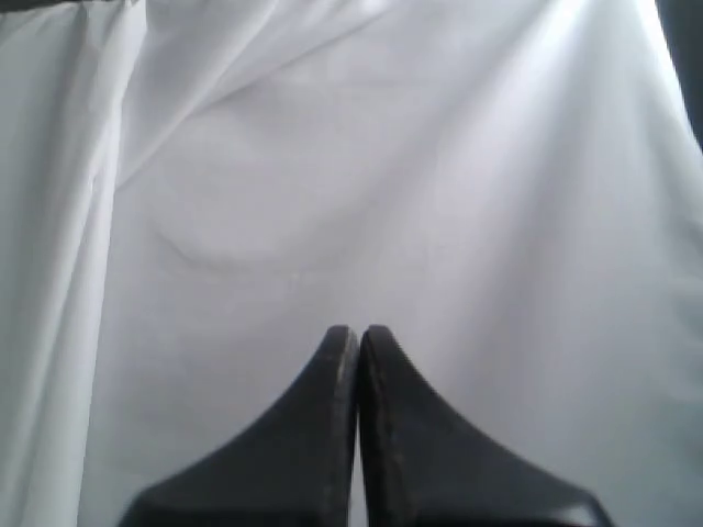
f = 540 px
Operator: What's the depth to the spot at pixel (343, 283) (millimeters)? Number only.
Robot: 722
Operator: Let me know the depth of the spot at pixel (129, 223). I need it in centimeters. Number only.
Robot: 78.4
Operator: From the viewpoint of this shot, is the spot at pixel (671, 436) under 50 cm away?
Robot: no
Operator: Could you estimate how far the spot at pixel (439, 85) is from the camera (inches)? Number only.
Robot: 30.4
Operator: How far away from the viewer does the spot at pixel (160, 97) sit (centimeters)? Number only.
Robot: 82.2
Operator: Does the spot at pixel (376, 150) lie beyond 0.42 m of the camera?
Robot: yes
